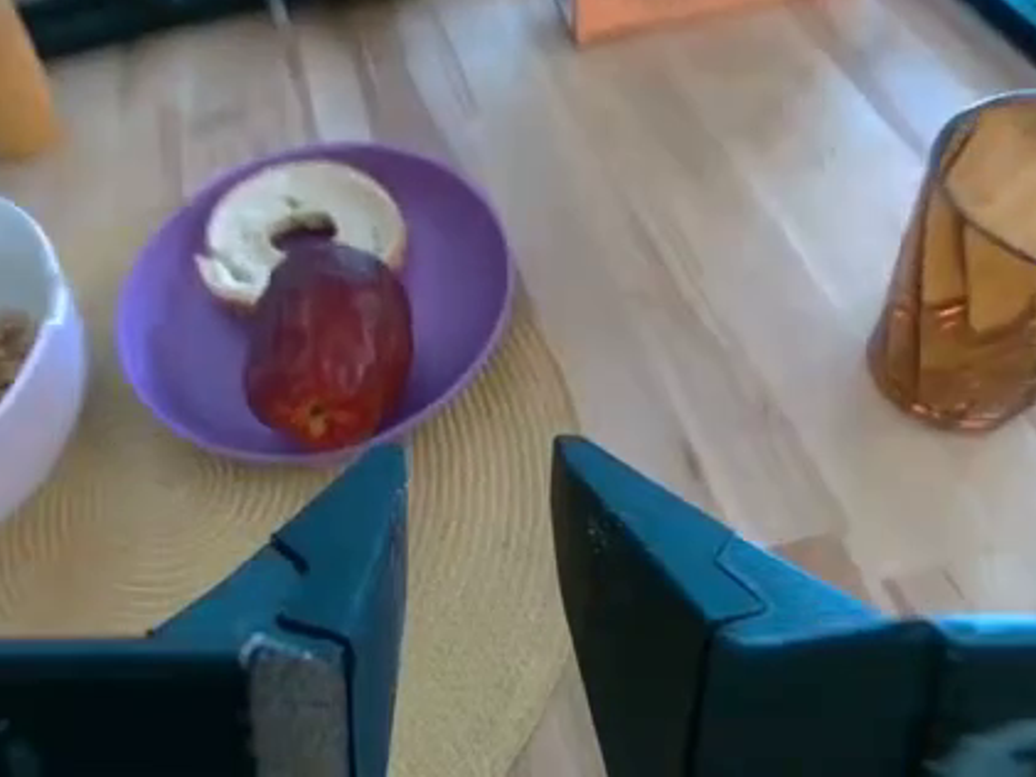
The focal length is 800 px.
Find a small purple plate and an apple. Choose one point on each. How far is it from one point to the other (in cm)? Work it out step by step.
Small purple plate: pixel (178, 333), depth ≈ 40.2 cm
Apple: pixel (326, 372), depth ≈ 30.6 cm
Gap across the image ≈ 8.6 cm
Depth gap = 40.2 - 30.6 = 9.6 cm
Total distance = √(gap across the image² + depth gap²) = √(8.6² + 9.6²) = 12.9 cm
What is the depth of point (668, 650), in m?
0.07
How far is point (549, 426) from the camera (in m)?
0.35
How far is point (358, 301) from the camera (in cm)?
32.1
